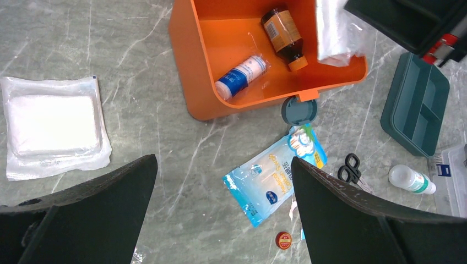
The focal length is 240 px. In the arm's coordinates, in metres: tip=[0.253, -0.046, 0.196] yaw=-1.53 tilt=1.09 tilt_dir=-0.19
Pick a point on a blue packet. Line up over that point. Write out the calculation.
Blue packet: at (258, 181)
Spot straight below the gripper: (171, 164)
Error right in the image ≈ 0.128 m
Error up in the image ≈ -0.023 m
Image right, in the arm's axes = (cos(yaw), sin(yaw)) = (cos(-1.53), sin(-1.53)) = (0.041, -0.999)
Image up, in the arm's axes = (-sin(yaw), cos(yaw)) = (0.999, 0.041)
Move = error right × image right + error up × image up = 0.128 × (0.041, -0.999) + (-0.023) × (0.999, 0.041) = (-0.018, -0.129) m
Target = tip + move = (0.253, -0.046) + (-0.018, -0.129) = (0.235, -0.175) m
Length of the move = √((-0.018)² + (-0.129)²) = 0.130 m
Lined up before moving (within 0.02 m)? 0.130 ≥ 0.02, so no
